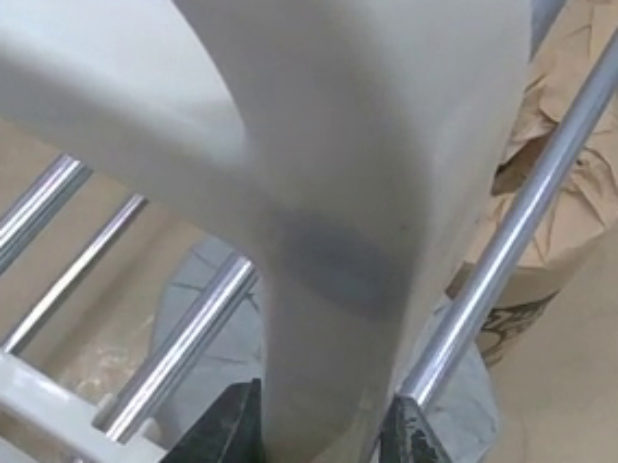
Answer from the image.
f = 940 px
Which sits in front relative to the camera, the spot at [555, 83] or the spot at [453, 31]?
The spot at [453, 31]
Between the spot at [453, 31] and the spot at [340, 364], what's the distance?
Roughly 4.6 cm
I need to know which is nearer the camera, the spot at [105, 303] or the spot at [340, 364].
The spot at [340, 364]
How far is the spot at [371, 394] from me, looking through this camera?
Roughly 11.1 cm
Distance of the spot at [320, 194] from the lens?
Roughly 8.3 cm
